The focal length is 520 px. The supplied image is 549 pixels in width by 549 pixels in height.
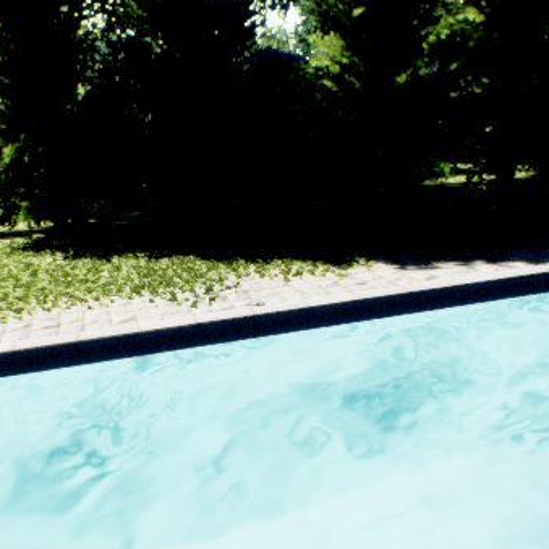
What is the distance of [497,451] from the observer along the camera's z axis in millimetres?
8518

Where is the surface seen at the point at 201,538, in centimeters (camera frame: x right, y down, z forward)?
(-103, 366, 689)

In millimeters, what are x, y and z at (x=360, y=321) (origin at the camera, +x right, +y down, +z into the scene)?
(1260, 749, 8206)

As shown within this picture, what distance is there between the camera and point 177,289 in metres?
8.95

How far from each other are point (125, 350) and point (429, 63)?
1520cm

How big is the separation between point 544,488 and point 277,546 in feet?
12.6

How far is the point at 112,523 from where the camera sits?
23.6ft

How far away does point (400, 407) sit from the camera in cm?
889

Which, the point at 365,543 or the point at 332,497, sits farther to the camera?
the point at 332,497

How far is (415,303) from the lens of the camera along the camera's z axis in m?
8.47

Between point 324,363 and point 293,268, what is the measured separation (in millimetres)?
2441

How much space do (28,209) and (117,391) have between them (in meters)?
7.46

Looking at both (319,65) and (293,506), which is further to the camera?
(319,65)

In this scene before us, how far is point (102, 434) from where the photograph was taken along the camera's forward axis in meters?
7.16

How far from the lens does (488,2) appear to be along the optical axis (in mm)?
15764

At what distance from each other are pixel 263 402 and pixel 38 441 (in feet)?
11.0

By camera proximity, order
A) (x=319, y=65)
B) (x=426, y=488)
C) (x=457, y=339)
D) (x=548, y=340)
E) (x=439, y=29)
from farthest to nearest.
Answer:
(x=439, y=29) > (x=319, y=65) > (x=548, y=340) > (x=457, y=339) > (x=426, y=488)

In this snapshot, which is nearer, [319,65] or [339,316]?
[339,316]

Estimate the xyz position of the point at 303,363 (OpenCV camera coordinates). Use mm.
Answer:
(399, 1391, 8038)

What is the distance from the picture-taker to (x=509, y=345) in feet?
30.7

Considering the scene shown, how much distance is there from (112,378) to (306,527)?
11.1ft

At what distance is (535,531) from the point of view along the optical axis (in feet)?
22.7

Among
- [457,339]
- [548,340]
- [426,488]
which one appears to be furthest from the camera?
[548,340]
